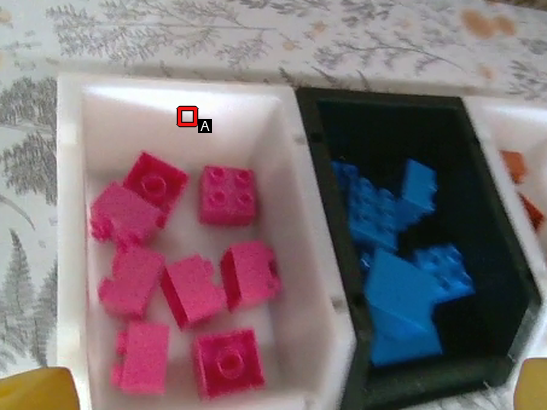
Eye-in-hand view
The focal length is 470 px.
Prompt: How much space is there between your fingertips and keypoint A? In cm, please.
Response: 19.0

